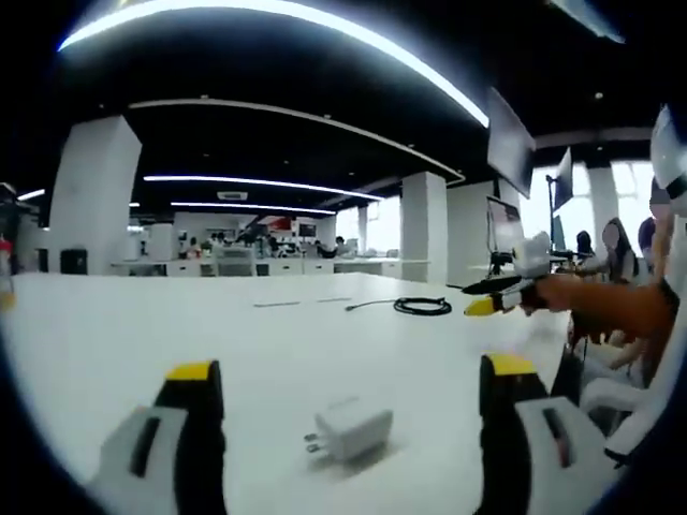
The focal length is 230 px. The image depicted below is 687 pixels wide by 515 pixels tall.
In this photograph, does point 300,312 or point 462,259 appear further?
point 462,259

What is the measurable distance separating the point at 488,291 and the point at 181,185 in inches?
238.72

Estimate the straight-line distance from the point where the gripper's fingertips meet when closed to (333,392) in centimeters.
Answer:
12.4

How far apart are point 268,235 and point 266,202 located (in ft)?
3.07

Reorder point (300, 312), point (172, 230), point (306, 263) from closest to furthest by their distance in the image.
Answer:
point (300, 312), point (172, 230), point (306, 263)

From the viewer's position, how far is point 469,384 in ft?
0.66

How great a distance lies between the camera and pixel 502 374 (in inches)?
2.72

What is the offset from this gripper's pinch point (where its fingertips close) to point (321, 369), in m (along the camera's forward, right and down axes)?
(0.131, -0.030, 0.089)

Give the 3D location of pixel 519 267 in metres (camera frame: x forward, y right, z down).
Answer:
(0.307, 0.295, 0.018)

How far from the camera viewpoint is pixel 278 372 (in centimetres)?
23.8

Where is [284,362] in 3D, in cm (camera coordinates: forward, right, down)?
(26.8, -8.2, 13.8)

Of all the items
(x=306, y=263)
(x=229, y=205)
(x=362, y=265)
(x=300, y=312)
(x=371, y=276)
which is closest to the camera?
(x=300, y=312)

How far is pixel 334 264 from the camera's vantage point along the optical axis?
307.1cm

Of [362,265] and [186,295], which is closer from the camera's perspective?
[186,295]

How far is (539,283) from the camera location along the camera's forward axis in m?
0.27

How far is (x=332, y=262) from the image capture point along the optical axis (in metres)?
3.08

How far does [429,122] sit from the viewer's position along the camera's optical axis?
2.81 meters

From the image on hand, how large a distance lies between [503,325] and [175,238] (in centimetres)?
708.1

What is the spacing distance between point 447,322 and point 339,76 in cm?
265.2

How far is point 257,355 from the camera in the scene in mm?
276

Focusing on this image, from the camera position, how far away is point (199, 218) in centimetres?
543.2

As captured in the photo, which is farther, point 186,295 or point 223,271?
point 223,271

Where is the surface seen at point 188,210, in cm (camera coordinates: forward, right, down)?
(529.2, -463.0, -135.4)

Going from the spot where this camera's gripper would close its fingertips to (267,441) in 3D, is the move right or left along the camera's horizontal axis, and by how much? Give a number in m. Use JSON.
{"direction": "left", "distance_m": 0.060}

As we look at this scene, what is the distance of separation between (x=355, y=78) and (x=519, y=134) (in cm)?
204.2

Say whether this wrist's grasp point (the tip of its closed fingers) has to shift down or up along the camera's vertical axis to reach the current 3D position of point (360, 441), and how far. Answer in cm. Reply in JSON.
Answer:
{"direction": "down", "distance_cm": 6.8}

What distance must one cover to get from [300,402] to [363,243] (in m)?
5.98
